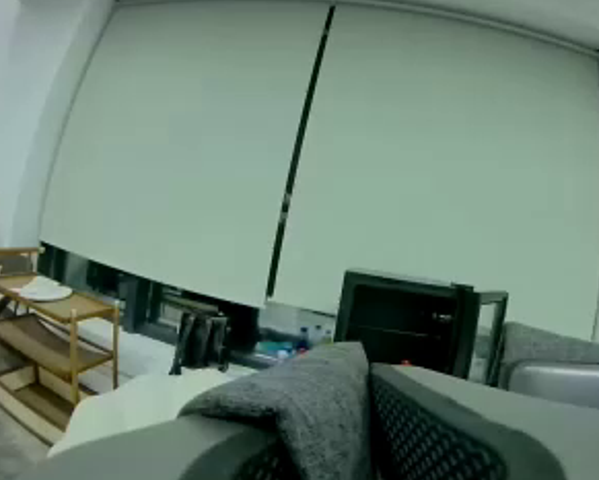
Out of point x=410, y=275 and point x=182, y=303, closest to the camera is point x=410, y=275.
In this image, the depth of point x=130, y=118 is roughly 1.8m.
The distance between the camera and point x=153, y=77 comes out to 1.8m.
Point x=215, y=46 sits 1.7m from the camera.
The z-distance from the camera to point x=188, y=338 is 1.5m.
Point x=338, y=192 is at a depth of 1.5m.
